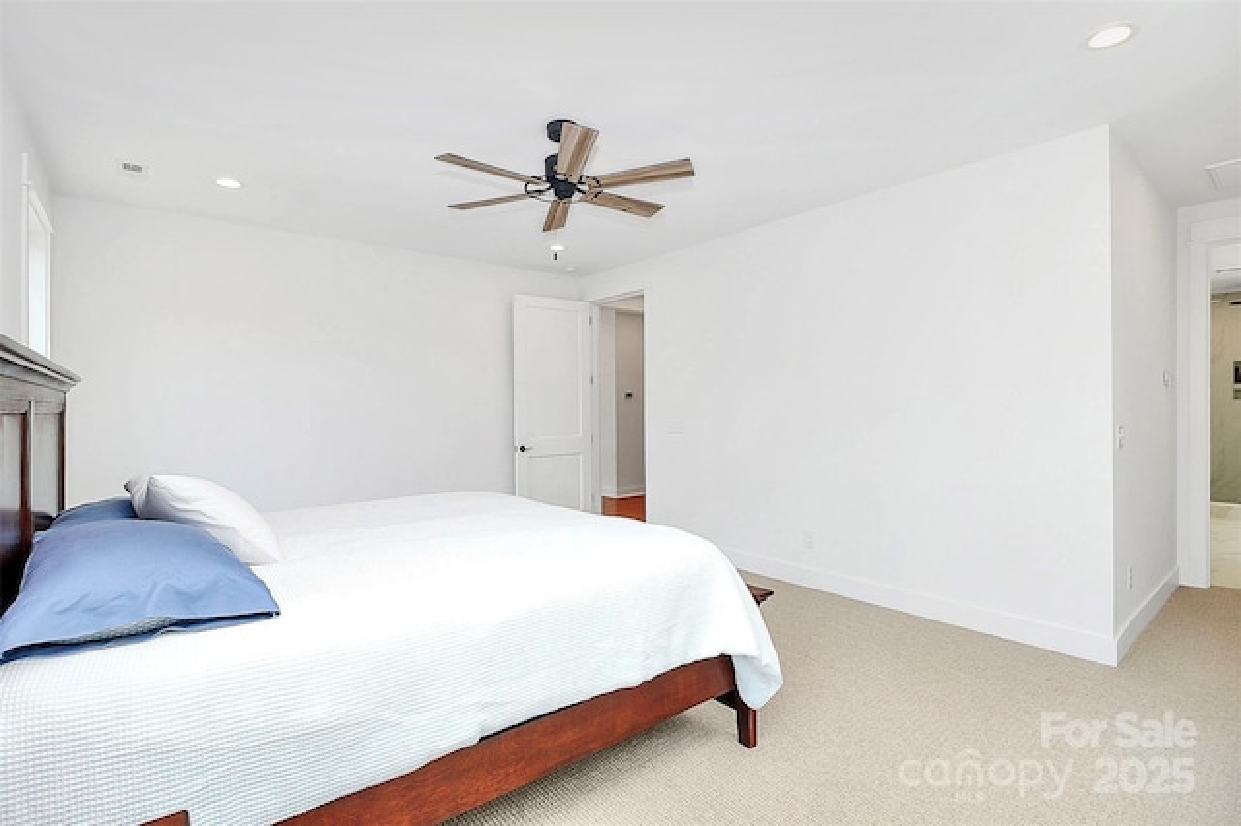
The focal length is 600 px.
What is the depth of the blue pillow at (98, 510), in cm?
194.2
